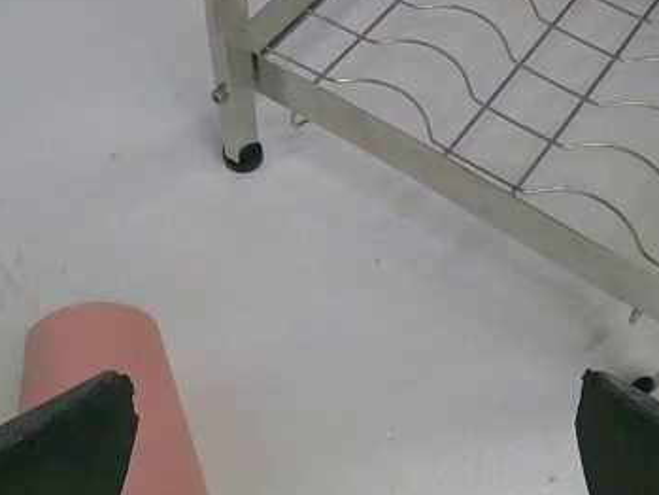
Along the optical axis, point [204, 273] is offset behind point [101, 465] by 276 millimeters.
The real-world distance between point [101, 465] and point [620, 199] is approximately 371 millimeters.
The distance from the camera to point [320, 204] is 426 millimeters.
